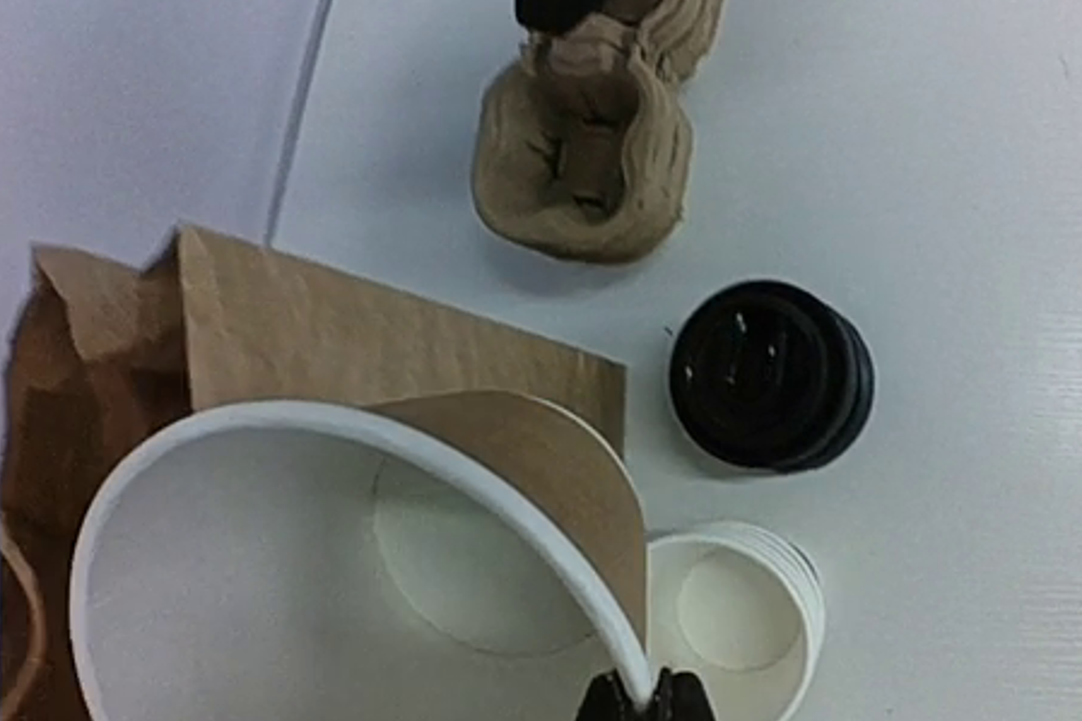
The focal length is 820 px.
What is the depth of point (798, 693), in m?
0.270
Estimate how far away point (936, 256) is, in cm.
42.7
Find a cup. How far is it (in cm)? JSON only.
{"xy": [348, 616], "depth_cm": 14.9}
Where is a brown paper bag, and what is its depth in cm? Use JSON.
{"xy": [119, 350], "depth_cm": 20.9}
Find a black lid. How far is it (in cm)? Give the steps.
Position in the image: (772, 374)
Edges: (772, 283), (772, 469)
Span in the image = 469 - 283 = 186 px
Physical span ≈ 8.7 cm
Depth = focal length · physical span / span in the image = 820 · 8.7 / 186 = 38.4 cm
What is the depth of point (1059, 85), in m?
0.423
